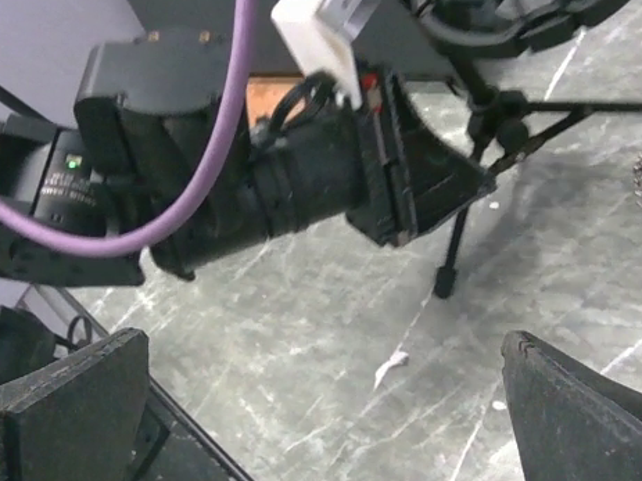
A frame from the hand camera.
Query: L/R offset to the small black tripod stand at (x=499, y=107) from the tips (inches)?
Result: 3.9 in right, approximately.
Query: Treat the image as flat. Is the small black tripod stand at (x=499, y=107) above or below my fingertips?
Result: In the image, the small black tripod stand at (x=499, y=107) is above the fingertips.
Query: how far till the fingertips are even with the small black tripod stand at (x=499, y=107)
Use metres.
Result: It's 0.230 m.
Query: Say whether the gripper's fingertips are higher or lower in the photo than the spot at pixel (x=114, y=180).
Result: The gripper's fingertips are lower in the photo.
